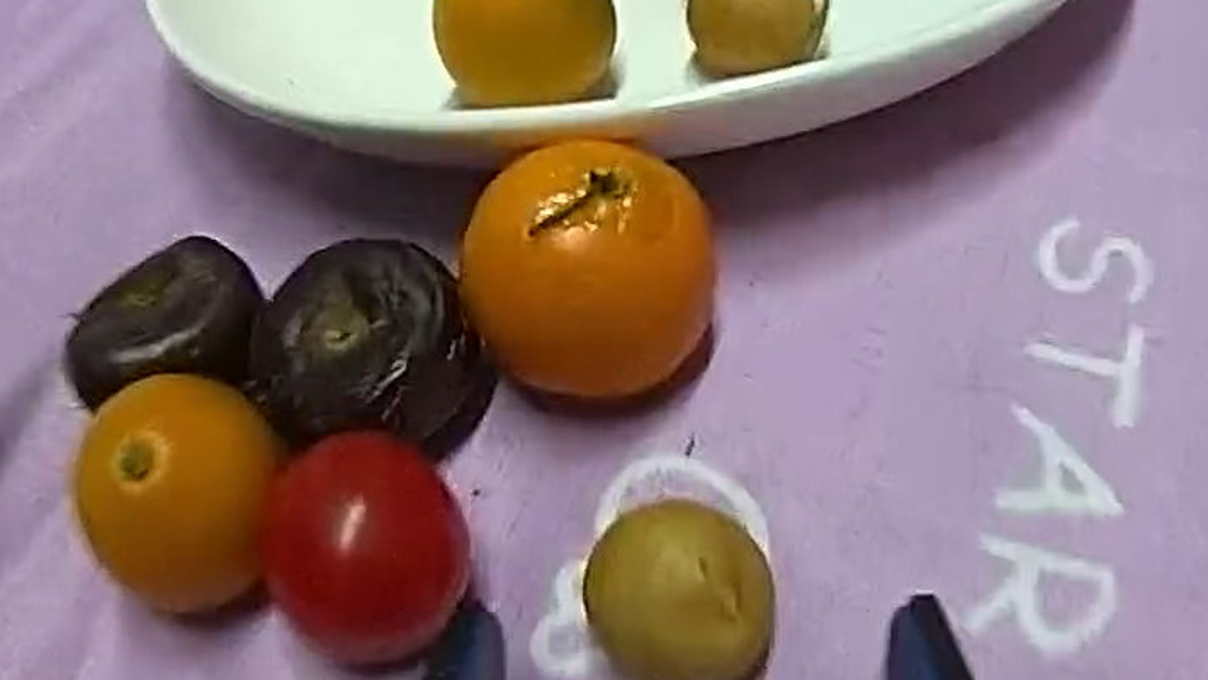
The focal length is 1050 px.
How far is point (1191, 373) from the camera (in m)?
0.161
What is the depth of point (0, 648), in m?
0.148
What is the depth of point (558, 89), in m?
0.192
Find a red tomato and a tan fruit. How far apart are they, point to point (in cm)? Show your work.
Red tomato: pixel (361, 548), depth ≈ 13.0 cm
Tan fruit: pixel (680, 599), depth ≈ 12.7 cm
Difference across the image ≈ 4.2 cm
Depth difference = 13.0 - 12.7 = 0.3 cm
Straight-line distance = √(difference across the image² + depth difference²) = √(4.2² + 0.3²) = 4.2 cm
